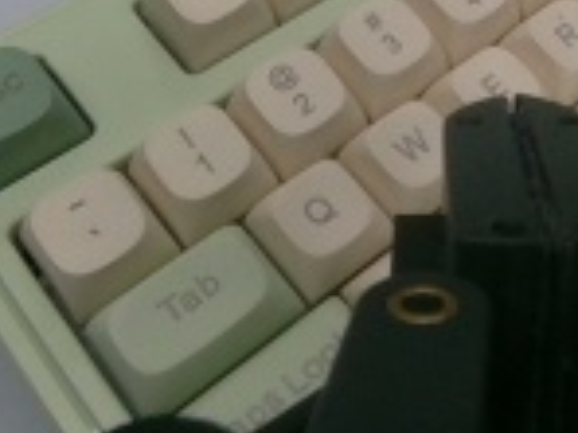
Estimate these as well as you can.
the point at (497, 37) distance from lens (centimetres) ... 15.1
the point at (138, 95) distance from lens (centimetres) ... 15.0
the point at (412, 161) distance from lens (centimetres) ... 13.7
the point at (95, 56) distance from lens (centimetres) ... 15.3
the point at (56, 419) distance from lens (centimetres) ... 12.9
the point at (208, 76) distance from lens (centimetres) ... 15.1
